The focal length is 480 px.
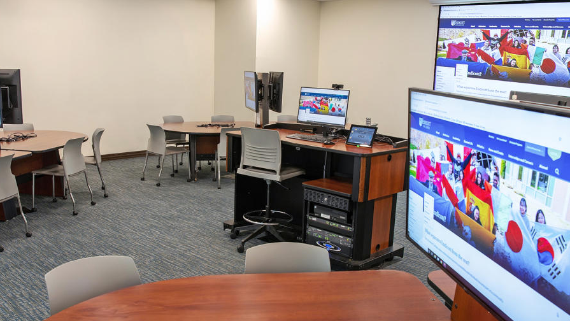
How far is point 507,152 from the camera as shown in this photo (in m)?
1.17

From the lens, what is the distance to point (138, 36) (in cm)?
856

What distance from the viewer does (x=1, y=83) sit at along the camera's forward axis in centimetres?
522

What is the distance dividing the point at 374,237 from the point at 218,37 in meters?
6.43

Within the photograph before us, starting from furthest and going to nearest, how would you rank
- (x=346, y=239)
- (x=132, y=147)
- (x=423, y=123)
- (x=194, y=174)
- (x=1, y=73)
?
1. (x=132, y=147)
2. (x=194, y=174)
3. (x=1, y=73)
4. (x=346, y=239)
5. (x=423, y=123)

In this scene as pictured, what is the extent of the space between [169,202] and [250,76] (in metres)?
1.88

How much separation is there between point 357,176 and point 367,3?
6.04 meters

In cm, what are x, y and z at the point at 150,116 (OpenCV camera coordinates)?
(-253, -83, 898)

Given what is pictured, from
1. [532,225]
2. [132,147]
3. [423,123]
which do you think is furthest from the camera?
[132,147]

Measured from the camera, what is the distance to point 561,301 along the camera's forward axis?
39.8 inches

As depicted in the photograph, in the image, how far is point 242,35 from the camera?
898cm

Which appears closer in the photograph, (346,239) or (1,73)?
(346,239)

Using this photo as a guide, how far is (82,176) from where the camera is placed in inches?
286

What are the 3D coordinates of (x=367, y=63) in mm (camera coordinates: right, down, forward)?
(1548, -1839, 9218)

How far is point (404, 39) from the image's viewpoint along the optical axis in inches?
339

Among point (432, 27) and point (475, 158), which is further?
point (432, 27)

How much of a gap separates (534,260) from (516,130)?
29 centimetres

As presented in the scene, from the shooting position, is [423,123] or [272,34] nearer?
[423,123]

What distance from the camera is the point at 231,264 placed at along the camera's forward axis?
165 inches

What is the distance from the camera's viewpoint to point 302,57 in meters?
9.63

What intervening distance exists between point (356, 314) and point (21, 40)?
735 centimetres

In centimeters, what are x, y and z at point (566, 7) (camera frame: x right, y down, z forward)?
(385, -210, 678)

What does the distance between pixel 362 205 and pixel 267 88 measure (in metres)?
2.10
